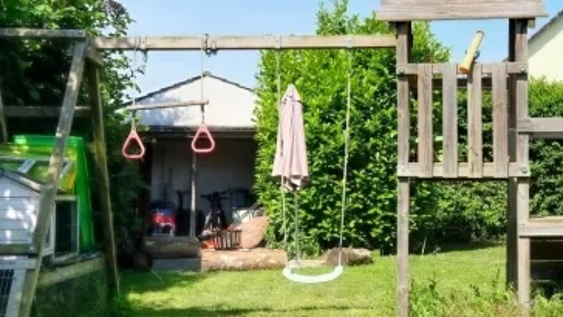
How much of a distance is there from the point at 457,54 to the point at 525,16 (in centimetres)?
1082

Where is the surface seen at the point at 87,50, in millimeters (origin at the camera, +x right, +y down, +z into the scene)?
(-1643, -923, 7624)

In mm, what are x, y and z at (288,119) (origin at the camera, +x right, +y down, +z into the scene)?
(74, -380, 8668)

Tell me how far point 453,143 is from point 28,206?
328cm

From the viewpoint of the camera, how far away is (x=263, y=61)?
15.3m

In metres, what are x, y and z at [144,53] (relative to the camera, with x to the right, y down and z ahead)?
(-1.21, -0.93, 7.92)

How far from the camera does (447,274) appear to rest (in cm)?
1087

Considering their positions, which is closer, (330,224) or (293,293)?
(293,293)

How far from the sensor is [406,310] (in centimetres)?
629

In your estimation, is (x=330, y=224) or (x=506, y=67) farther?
(x=330, y=224)

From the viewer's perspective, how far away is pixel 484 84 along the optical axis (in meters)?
6.79

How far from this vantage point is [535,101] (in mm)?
17979

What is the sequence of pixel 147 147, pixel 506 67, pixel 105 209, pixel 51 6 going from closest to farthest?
1. pixel 506 67
2. pixel 105 209
3. pixel 51 6
4. pixel 147 147

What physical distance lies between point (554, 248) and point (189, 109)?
1187 centimetres

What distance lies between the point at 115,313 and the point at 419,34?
8671mm

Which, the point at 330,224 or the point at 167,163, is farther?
the point at 167,163

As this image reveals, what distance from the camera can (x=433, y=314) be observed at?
19.9 feet

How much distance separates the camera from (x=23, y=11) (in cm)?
918

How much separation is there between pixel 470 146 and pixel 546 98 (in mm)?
12498

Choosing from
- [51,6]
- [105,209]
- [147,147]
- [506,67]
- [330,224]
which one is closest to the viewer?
[506,67]

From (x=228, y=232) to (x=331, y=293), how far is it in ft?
18.1

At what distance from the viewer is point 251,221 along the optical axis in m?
15.3

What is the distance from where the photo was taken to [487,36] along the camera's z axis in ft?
25.2
